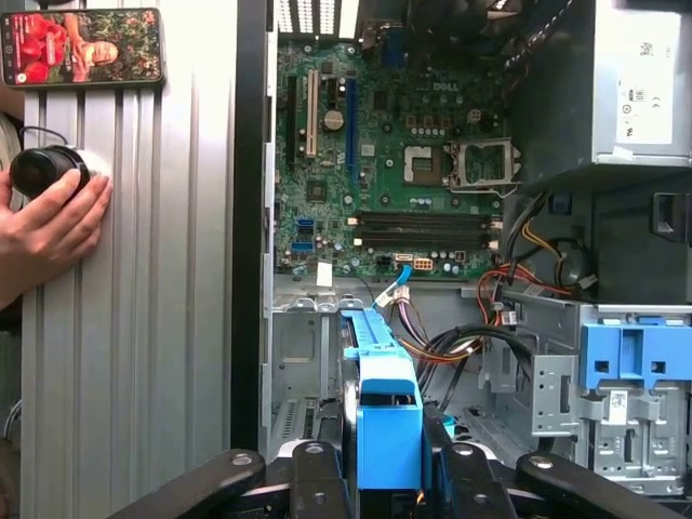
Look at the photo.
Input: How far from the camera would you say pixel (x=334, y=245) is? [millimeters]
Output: 448 mm.
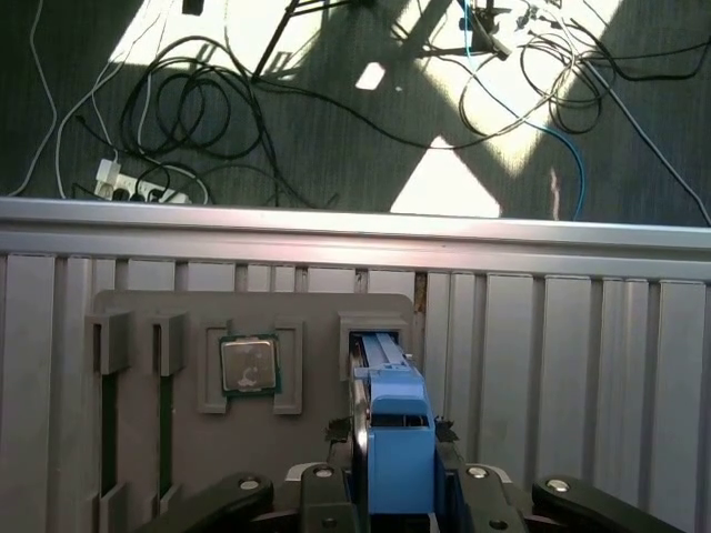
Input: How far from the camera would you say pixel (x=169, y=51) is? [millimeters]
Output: 1108 mm.
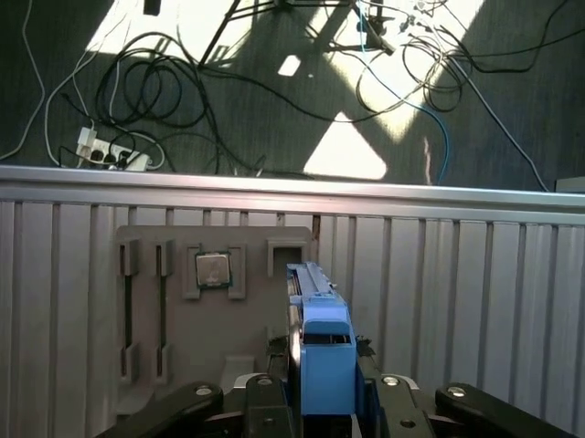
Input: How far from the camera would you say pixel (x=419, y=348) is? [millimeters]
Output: 407 mm.
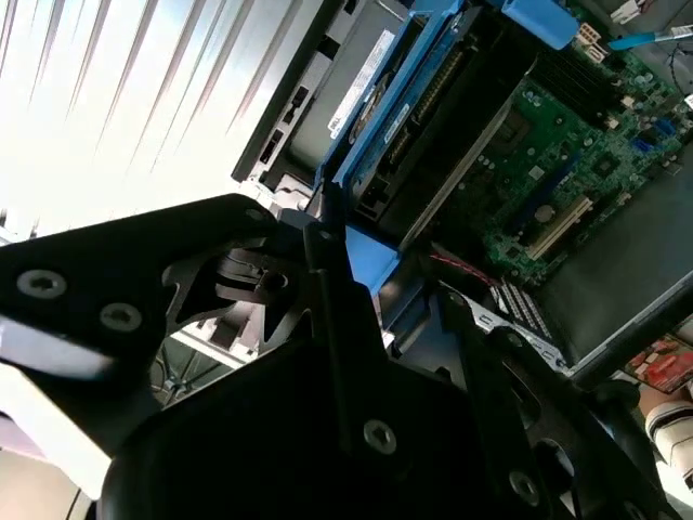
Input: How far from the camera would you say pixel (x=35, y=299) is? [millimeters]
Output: 63 mm.
